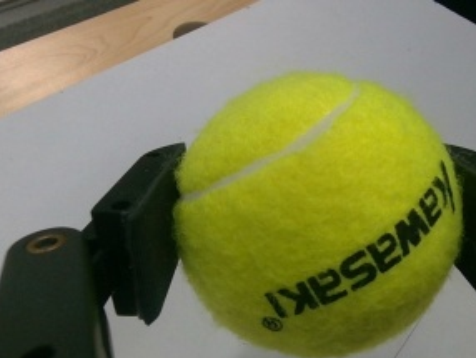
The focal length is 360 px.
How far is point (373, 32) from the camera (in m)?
0.38
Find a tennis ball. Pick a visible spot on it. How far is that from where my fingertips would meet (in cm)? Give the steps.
Where the fingertips would meet: pixel (302, 184), depth ≈ 10.8 cm
Tennis ball: pixel (318, 215), depth ≈ 7.3 cm
Ahead = object depth - fingertip depth = 7.3 - 10.8 = -3.5 cm
Right of the fingertips ≈ 0.2 cm
Down from the fingertips ≈ 0.8 cm
Distance = √(ahead² + right² + down²) = √((-3.5)² + 0.2² + 0.8²) = 3.6 cm
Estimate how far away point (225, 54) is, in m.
0.33
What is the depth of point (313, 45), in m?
0.35
